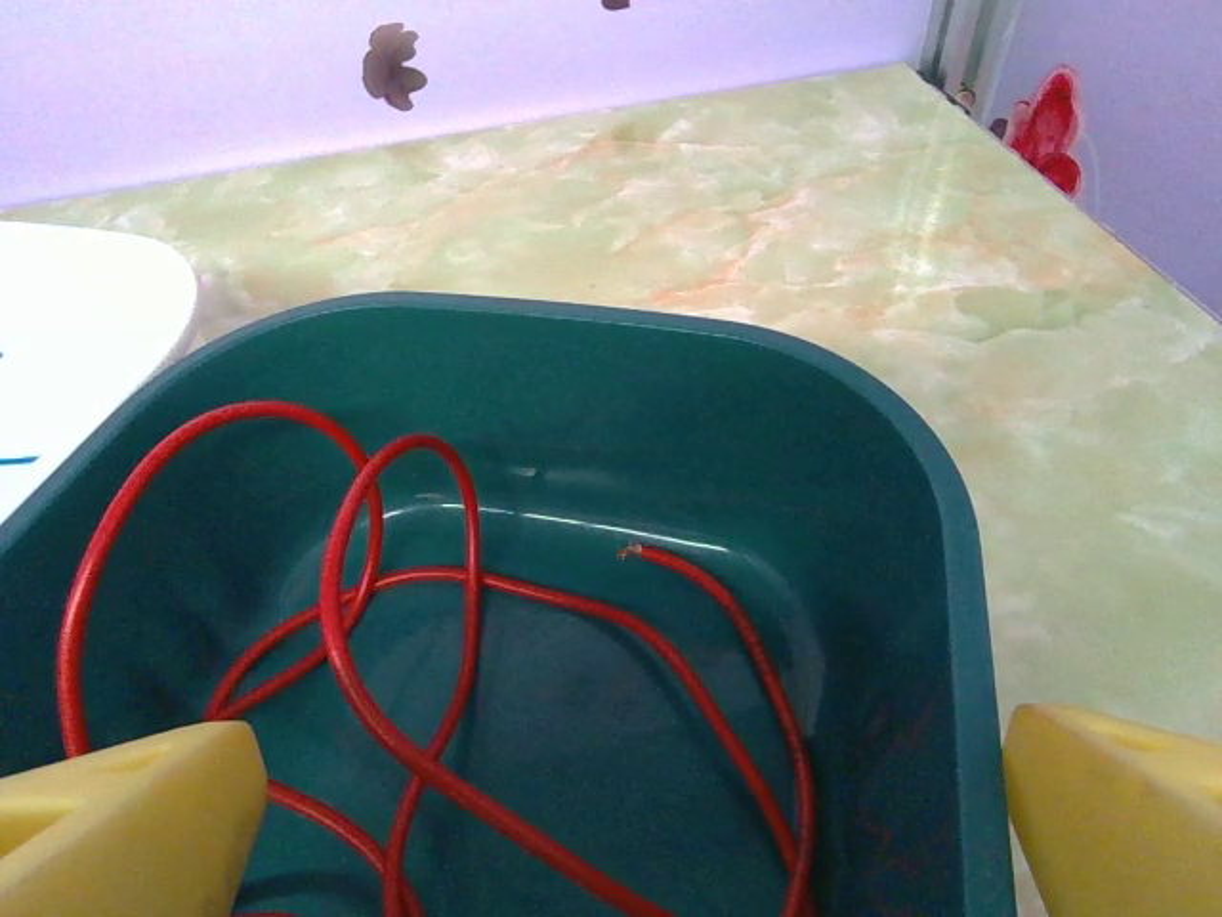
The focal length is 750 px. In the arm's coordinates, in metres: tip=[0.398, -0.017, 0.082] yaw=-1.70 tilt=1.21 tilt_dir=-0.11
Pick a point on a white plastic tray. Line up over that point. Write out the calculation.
White plastic tray: at (96, 304)
Spot straight below the gripper: (655, 892)
Error right in the image: about -0.155 m
Error up in the image: about 0.148 m
Image right, in the arm's axes = (cos(yaw), sin(yaw)) = (cos(-1.70), sin(-1.70)) = (-0.129, -0.992)
Image up, in the arm's axes = (-sin(yaw), cos(yaw)) = (0.992, -0.129)
Move = error right * image right + error up * image up = -0.155 * (-0.129, -0.992) + 0.148 * (0.992, -0.129) = (0.167, 0.135) m
Target = tip + move = (0.398, -0.017) + (0.167, 0.135) = (0.565, 0.118) m
Distance to move = sqrt(0.167^2 + 0.135^2) = 0.215 m
Already lined up (within 0.02 m)? 0.215 >= 0.02, so no
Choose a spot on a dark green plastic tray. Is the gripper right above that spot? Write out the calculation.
Dark green plastic tray: at (736, 447)
Spot straight below the gripper: (655, 892)
Error right in the image: about 0.024 m
Error up in the image: about 0.078 m
Image right, in the arm's axes = (cos(yaw), sin(yaw)) = (cos(-1.70), sin(-1.70)) = (-0.129, -0.992)
Image up, in the arm's axes = (-sin(yaw), cos(yaw)) = (0.992, -0.129)
Move = error right * image right + error up * image up = 0.024 * (-0.129, -0.992) + 0.078 * (0.992, -0.129) = (0.074, -0.034) m
Target = tip + move = (0.398, -0.017) + (0.074, -0.034) = (0.472, -0.051) m
Distance to move = sqrt(0.074^2 + (-0.034)^2) = 0.081 m
Lined up (within 0.02 m)? 0.081 >= 0.02, so no
